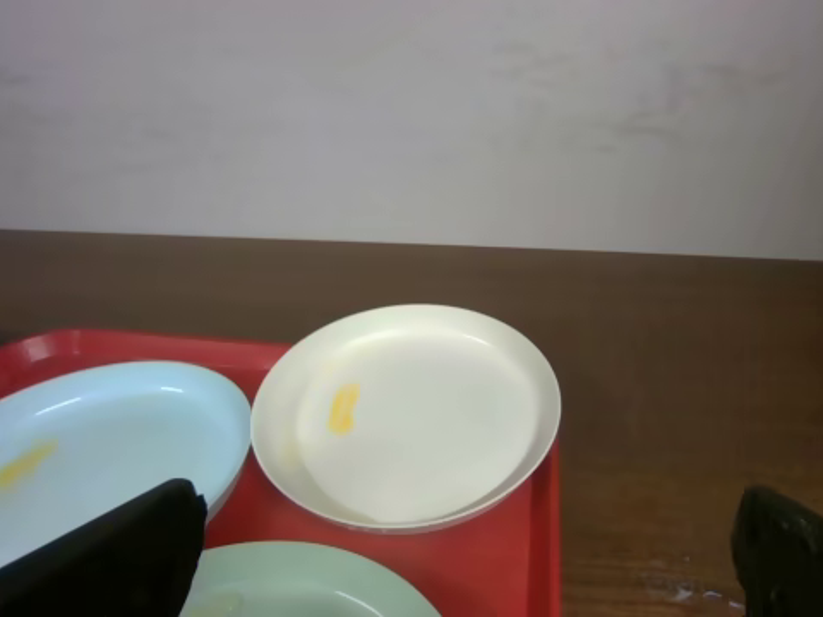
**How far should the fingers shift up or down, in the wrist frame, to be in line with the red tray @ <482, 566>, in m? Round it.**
0.17m down.

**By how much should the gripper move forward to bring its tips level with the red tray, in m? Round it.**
0.13m.

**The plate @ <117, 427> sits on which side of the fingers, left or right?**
Left.

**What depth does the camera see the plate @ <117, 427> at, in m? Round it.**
0.36m.

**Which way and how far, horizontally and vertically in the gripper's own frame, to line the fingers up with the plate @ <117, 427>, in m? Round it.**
0.23m left / 0.15m down.

